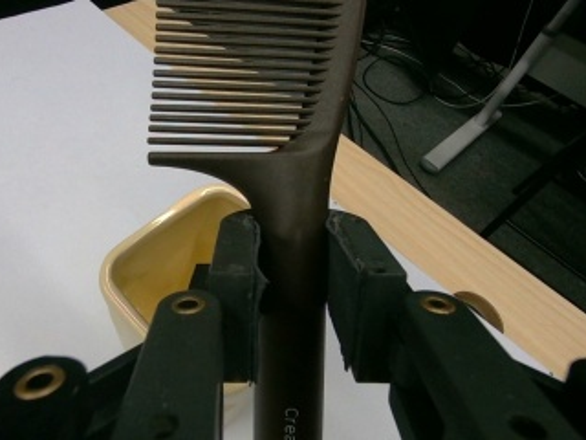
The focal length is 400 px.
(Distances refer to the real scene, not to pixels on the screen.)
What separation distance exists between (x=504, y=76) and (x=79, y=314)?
1847mm

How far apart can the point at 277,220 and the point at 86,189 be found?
27.3cm

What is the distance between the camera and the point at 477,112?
5.271ft

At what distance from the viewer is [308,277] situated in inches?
3.50

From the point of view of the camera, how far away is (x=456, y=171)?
1399mm

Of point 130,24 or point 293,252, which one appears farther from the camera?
point 130,24

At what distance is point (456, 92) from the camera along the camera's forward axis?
1650 mm

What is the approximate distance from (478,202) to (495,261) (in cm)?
104.3

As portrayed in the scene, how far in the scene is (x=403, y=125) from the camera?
4.886 ft

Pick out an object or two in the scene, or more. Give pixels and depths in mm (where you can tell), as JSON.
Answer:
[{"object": "cup", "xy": [162, 266], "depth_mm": 201}, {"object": "dark brown comb", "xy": [286, 138]}]

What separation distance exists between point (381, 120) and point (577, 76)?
577 mm

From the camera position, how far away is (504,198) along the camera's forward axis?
136.5 cm

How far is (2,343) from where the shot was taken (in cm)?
23.0

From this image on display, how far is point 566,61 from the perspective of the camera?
4.161 ft

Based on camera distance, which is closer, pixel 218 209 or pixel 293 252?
pixel 293 252

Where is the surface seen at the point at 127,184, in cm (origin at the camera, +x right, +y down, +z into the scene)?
(-13.7, -3.0, 31.8)

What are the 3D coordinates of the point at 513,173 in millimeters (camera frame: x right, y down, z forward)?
(763, -163, 1451)

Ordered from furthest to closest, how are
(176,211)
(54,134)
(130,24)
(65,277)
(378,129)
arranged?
(378,129), (130,24), (54,134), (65,277), (176,211)
